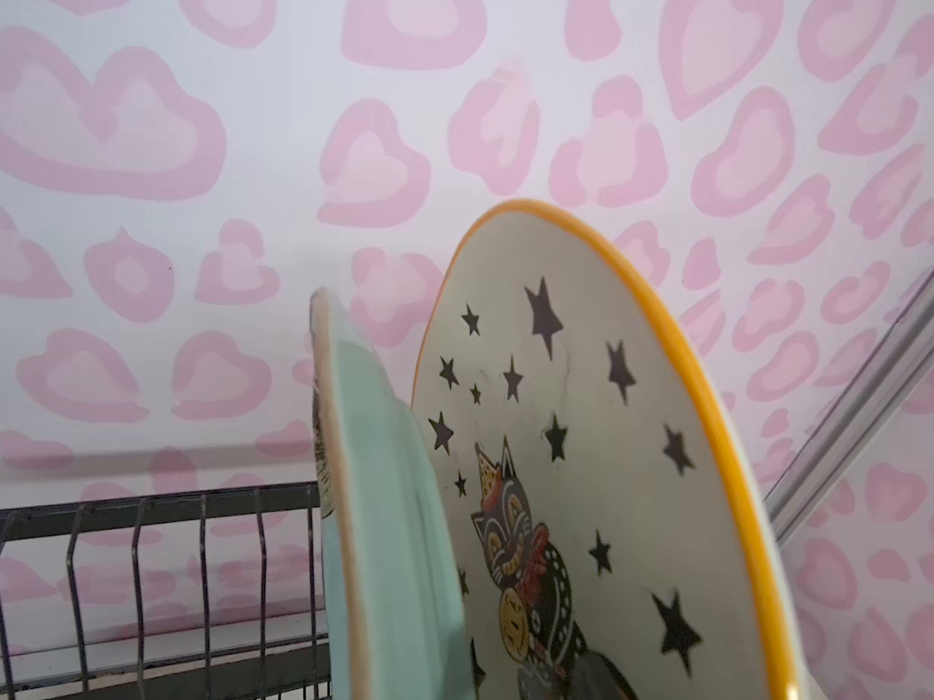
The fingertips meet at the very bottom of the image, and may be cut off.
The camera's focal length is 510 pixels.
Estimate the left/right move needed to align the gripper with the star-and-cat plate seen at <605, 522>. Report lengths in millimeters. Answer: 30 millimeters right to line up with the star-and-cat plate seen at <605, 522>.
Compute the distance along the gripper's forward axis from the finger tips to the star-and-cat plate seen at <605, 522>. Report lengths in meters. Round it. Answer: The star-and-cat plate seen at <605, 522> is 0.03 meters ahead.
